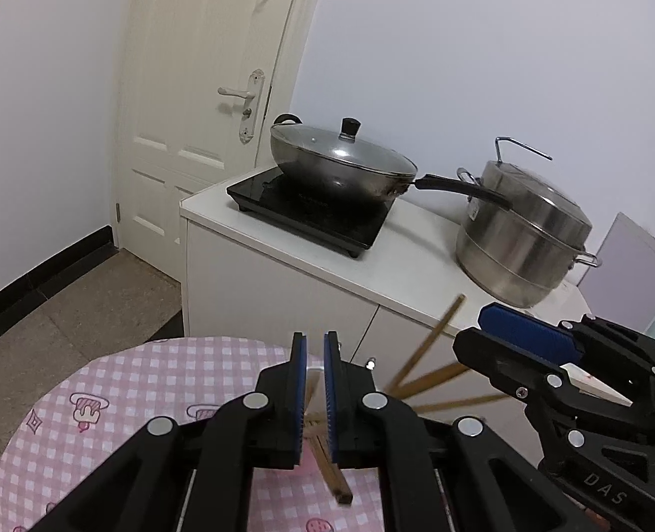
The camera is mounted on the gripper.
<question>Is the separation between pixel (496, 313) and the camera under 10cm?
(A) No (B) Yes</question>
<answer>(A) No</answer>
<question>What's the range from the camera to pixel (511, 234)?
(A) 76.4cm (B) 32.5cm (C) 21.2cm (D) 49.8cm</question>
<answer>(D) 49.8cm</answer>
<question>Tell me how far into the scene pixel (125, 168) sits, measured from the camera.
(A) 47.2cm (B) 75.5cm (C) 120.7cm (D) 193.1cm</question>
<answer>(C) 120.7cm</answer>
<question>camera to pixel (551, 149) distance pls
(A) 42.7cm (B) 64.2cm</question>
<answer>(B) 64.2cm</answer>
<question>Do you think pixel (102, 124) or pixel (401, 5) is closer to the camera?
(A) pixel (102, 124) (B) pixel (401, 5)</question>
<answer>(B) pixel (401, 5)</answer>
